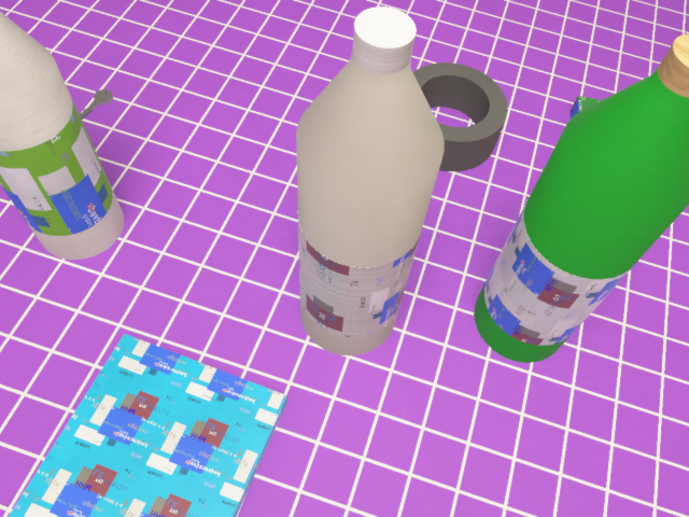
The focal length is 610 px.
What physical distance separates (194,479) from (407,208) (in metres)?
0.268

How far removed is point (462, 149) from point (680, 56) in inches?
12.90

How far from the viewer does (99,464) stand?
0.467 m

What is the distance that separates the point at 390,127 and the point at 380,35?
0.048 m

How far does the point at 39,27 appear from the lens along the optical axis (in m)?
0.729

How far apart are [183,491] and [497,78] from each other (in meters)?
0.566

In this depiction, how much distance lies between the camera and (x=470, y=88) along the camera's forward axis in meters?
0.666

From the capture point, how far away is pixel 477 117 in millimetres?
681

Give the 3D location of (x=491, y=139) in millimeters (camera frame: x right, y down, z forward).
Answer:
(153, -124, 628)

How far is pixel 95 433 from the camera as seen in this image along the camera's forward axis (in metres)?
0.479

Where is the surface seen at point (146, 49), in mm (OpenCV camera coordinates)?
(-228, -243, 722)

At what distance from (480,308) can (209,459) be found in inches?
10.20

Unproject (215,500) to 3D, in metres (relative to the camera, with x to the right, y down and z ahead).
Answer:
(-0.095, 0.178, 0.458)

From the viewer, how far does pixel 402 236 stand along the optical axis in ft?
1.265

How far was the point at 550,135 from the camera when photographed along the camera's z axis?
688 millimetres

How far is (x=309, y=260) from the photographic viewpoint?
0.432 metres

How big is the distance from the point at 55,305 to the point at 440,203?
0.375m

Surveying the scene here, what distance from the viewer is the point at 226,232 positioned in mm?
598

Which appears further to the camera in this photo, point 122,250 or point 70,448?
point 122,250
